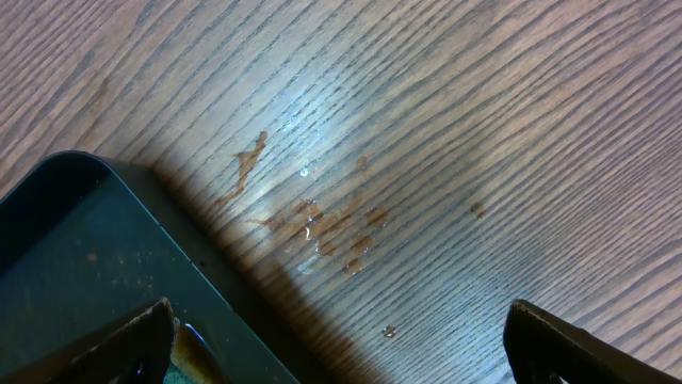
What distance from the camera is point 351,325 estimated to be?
19.9cm

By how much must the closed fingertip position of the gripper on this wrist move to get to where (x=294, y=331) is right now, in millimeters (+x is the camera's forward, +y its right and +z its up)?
(107, -25, -47)

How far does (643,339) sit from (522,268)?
8.0 centimetres

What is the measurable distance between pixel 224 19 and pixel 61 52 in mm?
94

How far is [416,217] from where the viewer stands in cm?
19.1

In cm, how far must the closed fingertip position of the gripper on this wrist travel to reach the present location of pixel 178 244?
9.2

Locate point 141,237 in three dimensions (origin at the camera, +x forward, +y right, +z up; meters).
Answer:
(0.195, -0.111, -0.026)

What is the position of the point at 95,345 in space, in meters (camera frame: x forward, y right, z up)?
(0.066, -0.047, -0.030)

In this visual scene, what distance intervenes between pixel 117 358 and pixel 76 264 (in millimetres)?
165

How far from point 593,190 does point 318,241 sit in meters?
0.152

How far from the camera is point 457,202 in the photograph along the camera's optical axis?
189 millimetres

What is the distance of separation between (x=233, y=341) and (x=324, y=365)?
5.5 cm

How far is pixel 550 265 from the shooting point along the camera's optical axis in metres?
0.190

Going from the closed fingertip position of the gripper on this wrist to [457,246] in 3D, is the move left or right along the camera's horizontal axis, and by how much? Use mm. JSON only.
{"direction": "right", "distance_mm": 67}

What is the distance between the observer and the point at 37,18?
0.188 metres

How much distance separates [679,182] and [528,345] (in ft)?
0.567

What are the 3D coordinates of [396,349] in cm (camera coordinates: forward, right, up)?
(20.0, 3.4, -9.2)

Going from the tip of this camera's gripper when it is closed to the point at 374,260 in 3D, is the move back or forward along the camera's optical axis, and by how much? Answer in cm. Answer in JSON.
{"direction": "forward", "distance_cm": 10.0}

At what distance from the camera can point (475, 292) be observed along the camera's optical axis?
19.4cm

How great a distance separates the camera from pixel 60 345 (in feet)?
0.672

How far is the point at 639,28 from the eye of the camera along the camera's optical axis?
176 mm

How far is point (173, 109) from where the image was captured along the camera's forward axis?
0.190m
